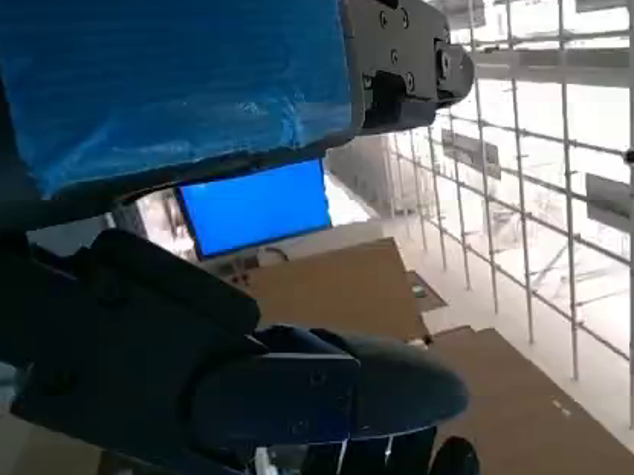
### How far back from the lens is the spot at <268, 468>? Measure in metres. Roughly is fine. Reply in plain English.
The z-distance from the camera to the spot at <268, 468> is 2.88 m.

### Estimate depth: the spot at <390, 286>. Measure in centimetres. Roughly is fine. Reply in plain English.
The distance from the camera to the spot at <390, 286> is 336 cm.

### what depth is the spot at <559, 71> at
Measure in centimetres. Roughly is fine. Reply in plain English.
The spot at <559, 71> sits 324 cm from the camera.

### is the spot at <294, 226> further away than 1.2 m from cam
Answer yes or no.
Yes.

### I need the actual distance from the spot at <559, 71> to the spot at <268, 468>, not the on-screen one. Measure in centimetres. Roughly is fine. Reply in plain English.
The distance of the spot at <559, 71> from the spot at <268, 468> is about 260 cm.

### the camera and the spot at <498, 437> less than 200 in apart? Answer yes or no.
Yes.

